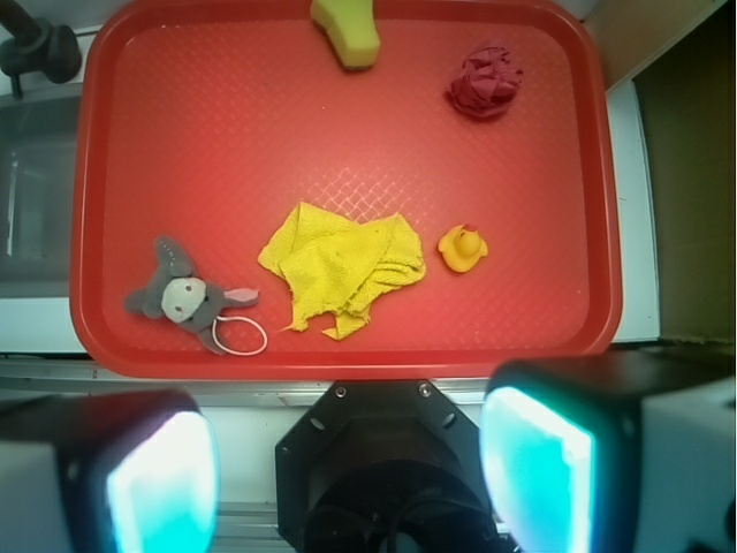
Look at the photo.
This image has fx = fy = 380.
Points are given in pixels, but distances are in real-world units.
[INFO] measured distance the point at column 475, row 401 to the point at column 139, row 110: 343 millimetres
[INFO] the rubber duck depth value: 265 millimetres
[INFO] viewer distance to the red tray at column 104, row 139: 284 millimetres
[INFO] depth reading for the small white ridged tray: Small white ridged tray not visible
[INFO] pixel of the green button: Not in frame
